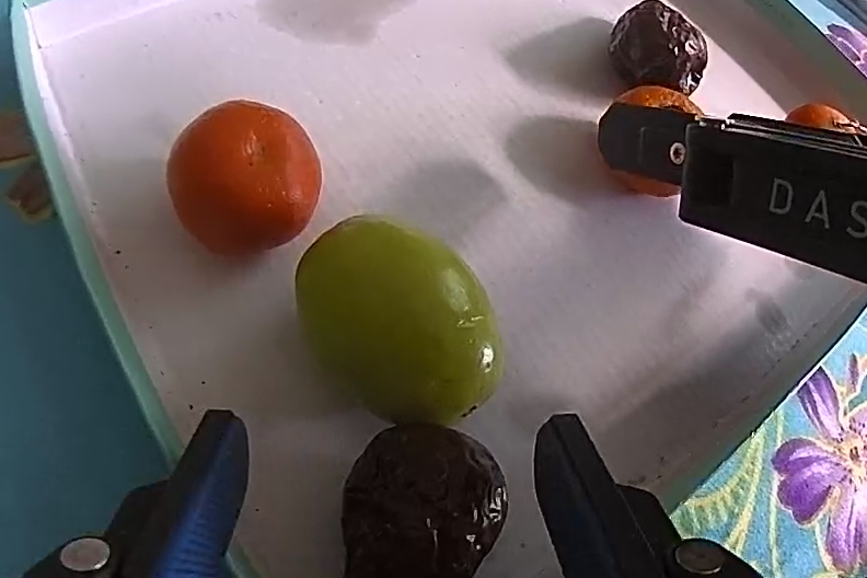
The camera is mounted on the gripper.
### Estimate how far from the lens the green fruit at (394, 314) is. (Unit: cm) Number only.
13.3

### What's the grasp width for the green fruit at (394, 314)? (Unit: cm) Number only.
4.9

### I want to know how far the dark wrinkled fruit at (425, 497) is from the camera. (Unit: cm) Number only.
11.9

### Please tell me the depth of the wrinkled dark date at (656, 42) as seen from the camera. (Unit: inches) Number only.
8.2

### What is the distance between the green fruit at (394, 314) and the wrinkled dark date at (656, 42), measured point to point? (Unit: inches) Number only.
5.7

